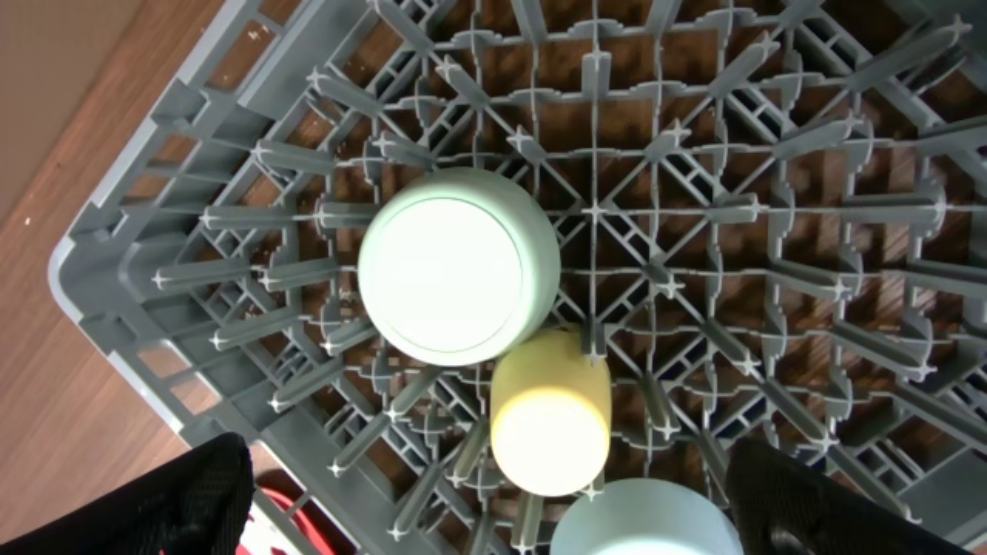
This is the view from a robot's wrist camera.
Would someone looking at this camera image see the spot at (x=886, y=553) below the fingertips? Yes.
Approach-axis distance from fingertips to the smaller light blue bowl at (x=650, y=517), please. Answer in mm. Along the tool axis, the smaller light blue bowl at (x=650, y=517) sits beyond the tool tip by 126 mm.
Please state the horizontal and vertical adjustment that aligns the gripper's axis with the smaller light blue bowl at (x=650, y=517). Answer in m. The alignment correction needed for the smaller light blue bowl at (x=650, y=517) in the tool frame is 0.090 m to the right and 0.167 m down.
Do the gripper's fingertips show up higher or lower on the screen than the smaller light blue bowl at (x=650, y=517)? In the photo, the gripper's fingertips appear higher than the smaller light blue bowl at (x=650, y=517).
